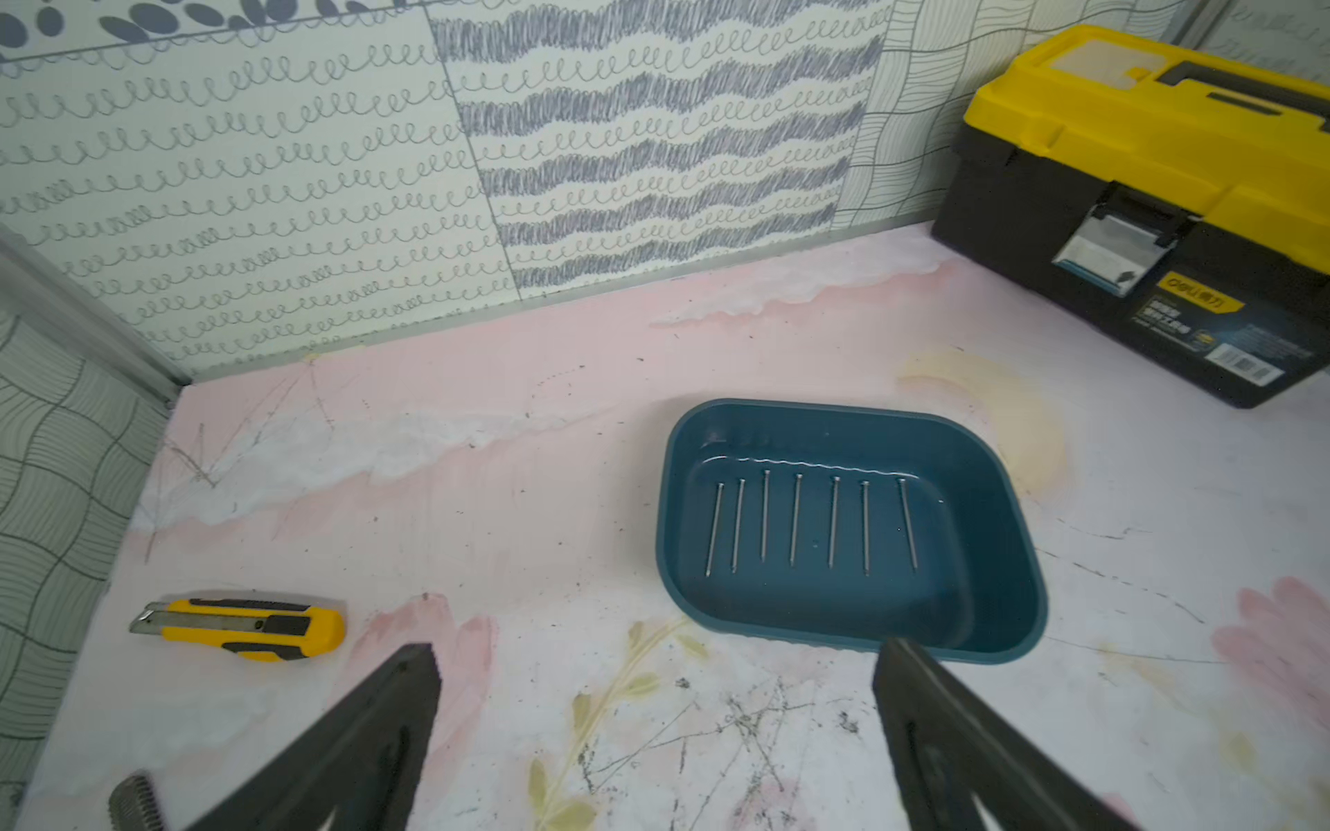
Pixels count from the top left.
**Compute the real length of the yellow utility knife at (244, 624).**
0.160 m

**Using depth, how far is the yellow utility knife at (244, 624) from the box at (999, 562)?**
0.558 m

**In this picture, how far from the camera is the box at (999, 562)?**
0.345 m

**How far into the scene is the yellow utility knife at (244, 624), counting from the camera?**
0.341 m

